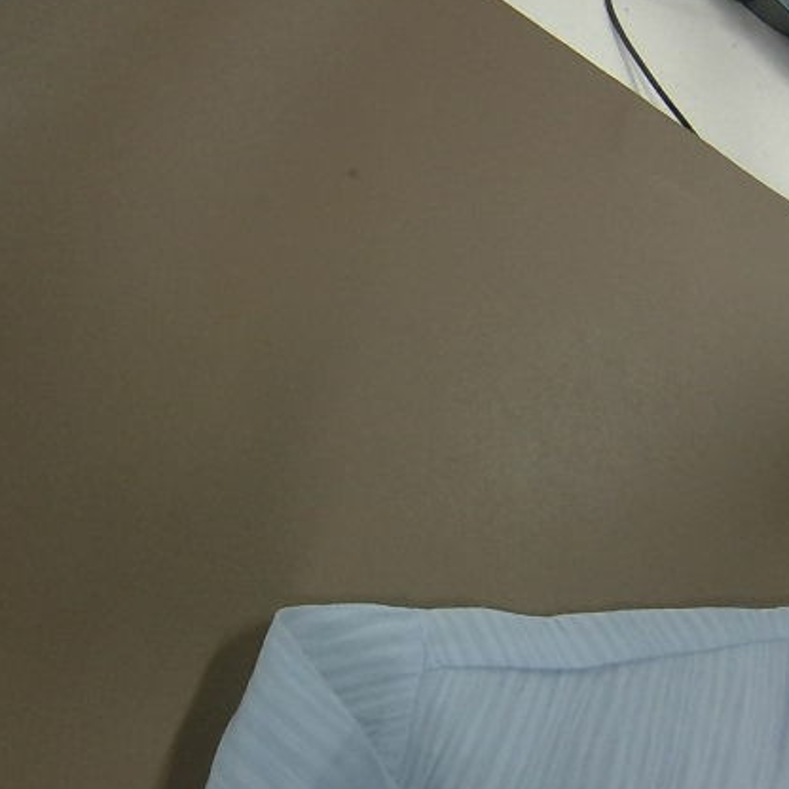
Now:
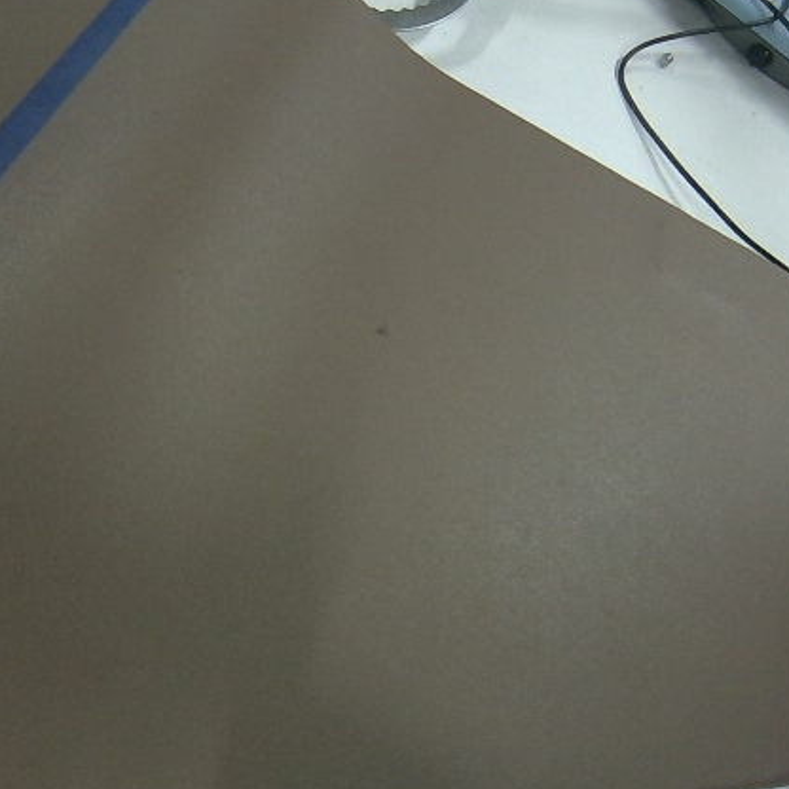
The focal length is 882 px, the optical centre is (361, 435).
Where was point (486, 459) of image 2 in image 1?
[440, 299]
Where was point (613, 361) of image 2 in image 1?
[568, 227]
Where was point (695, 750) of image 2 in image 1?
[611, 568]
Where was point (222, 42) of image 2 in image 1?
out of view
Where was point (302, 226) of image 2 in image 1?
[282, 72]
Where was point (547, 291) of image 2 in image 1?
[511, 158]
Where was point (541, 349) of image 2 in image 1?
[501, 209]
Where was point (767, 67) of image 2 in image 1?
[751, 2]
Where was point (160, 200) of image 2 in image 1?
[148, 32]
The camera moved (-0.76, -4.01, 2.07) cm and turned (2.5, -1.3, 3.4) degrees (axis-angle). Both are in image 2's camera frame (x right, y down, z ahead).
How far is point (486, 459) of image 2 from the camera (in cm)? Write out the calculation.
Match in image 1: (440, 299)
Lens distortion: small
With the camera's turn undone = (440, 299) rotated by (-2.5, 1.3, -3.4) degrees = (453, 333)
Parallax in y = 333 − 459 = -126 px
Pixels from centre = 333 − 435 = -102 px
Depth = (focal length × move down − pixels from centre × move ahead) ÷ parallax = (882 × (-4.01) − (-102) × 2.07) ÷ (-126) = (-3536.82 − (-211.14)) ÷ (-126) = -3325.68 ÷ (-126) = 26.4 cm
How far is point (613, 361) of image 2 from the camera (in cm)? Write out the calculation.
Match in image 1: (568, 227)
Lens distortion: small
With the camera's turn undone = (568, 227) rotated by (-2.5, 1.3, -3.4) degrees = (576, 254)
Parallax in y = 254 − 361 = -107 px
Pixels from centre = 254 − 435 = -181 px
Depth = (focal length × move down − pixels from centre × move ahead) ÷ parallax = (882 × (-4.01) − (-181) × 2.07) ÷ (-107) = (-3536.82 − (-374.67)) ÷ (-107) = -3162.15 ÷ (-107) = 29.6 cm
